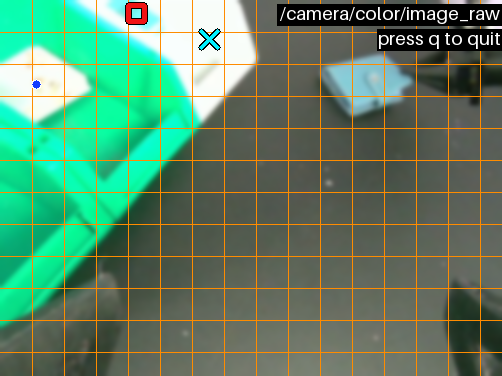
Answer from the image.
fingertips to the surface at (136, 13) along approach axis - 352 mm
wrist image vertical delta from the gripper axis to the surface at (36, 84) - Up: 13 mm
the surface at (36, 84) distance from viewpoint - 303 mm
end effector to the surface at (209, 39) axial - 348 mm
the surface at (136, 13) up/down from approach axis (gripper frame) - Up: 66 mm
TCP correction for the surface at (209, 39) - Left: 86 mm / up: 39 mm
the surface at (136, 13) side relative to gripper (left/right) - Left
